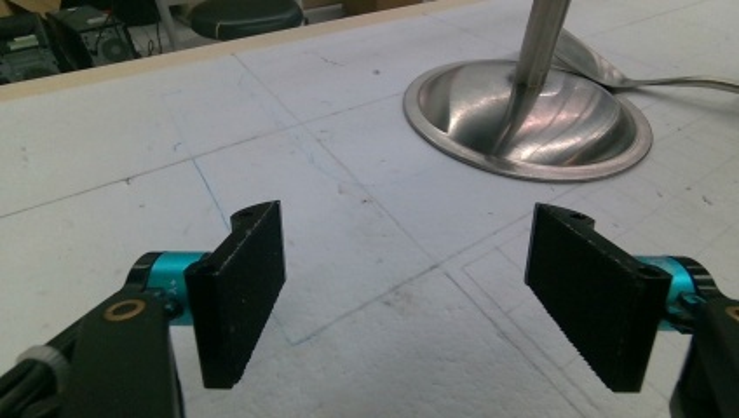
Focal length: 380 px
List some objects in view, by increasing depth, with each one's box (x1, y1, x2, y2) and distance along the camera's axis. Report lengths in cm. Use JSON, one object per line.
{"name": "metal spoon", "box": [554, 28, 739, 94], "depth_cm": 29.8}
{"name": "black computer tower", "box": [0, 14, 68, 85], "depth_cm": 102.4}
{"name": "black computer tower", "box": [47, 5, 136, 70], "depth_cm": 118.5}

